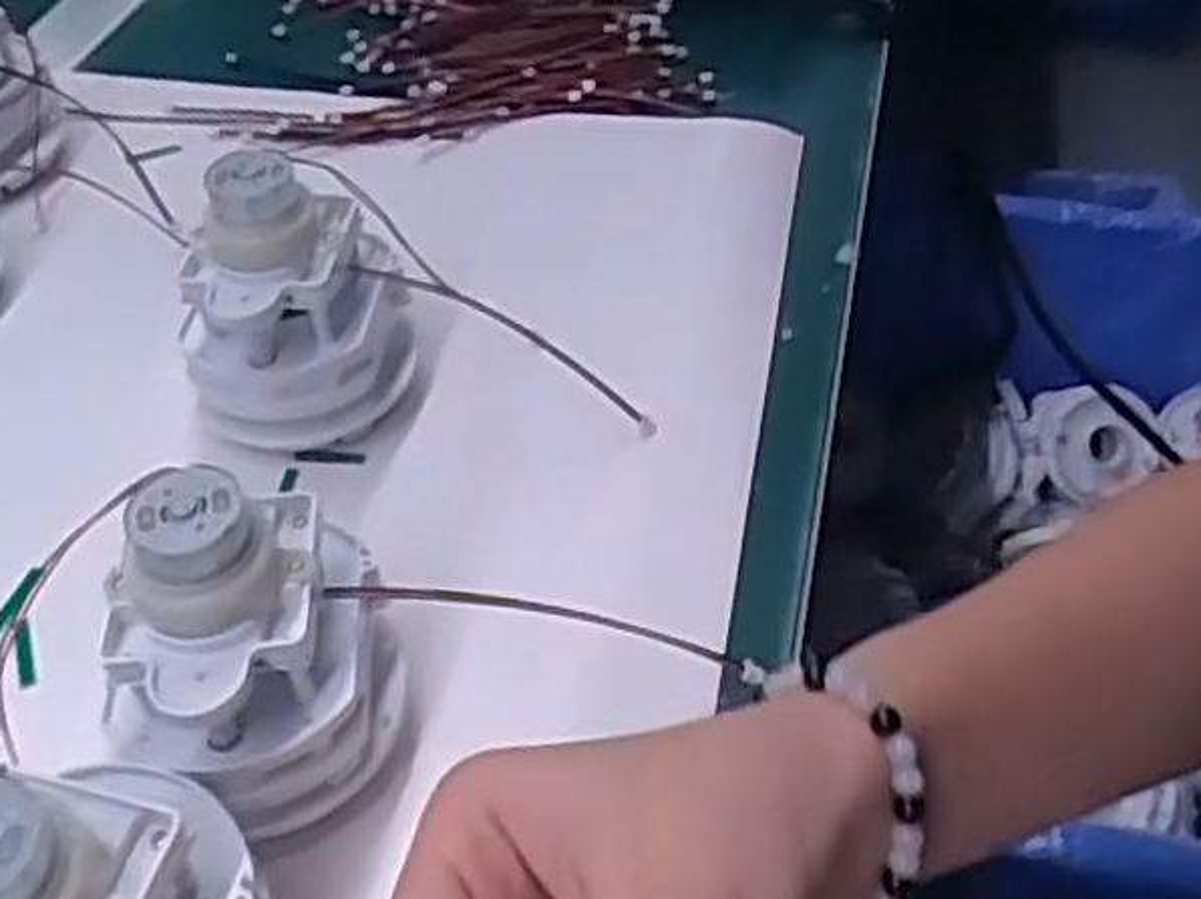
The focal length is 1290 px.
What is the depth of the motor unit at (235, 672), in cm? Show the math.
Opposite edges: (252, 496), (252, 840)
Actual size ≈ 7.7 cm
Size in pixels = 840 − 496 = 344 px
Depth = focal length × actual size / size in pixels = 1290 × 7.7 / 344 = 28.9 cm
